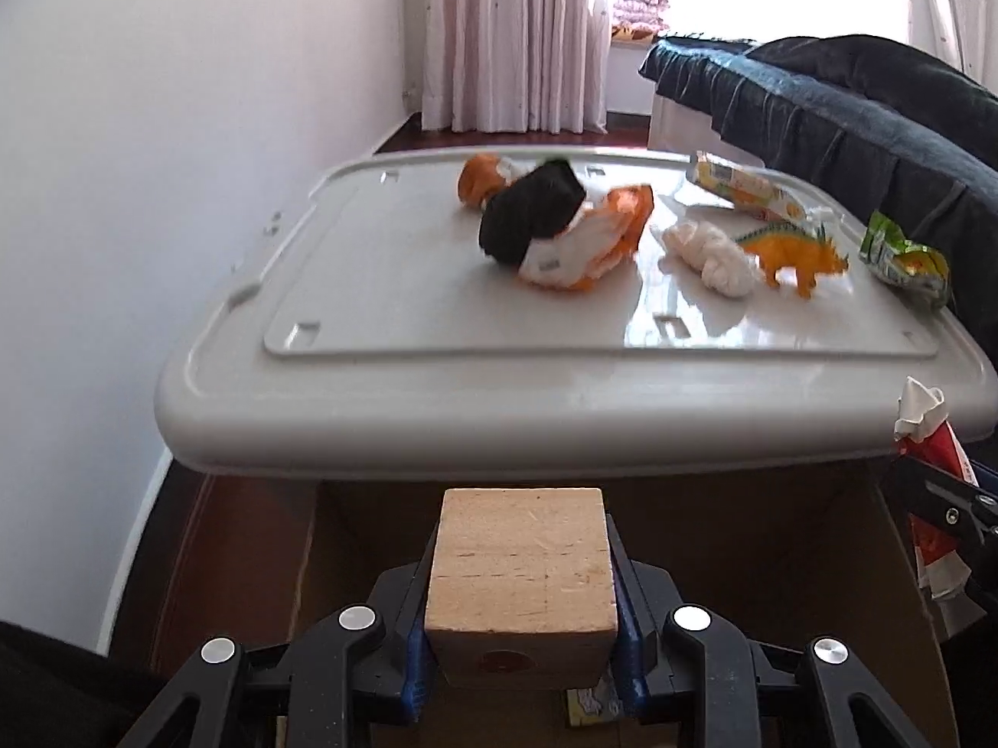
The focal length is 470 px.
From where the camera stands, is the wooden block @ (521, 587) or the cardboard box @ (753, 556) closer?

Of the wooden block @ (521, 587) and the cardboard box @ (753, 556), the shallower in depth is the wooden block.

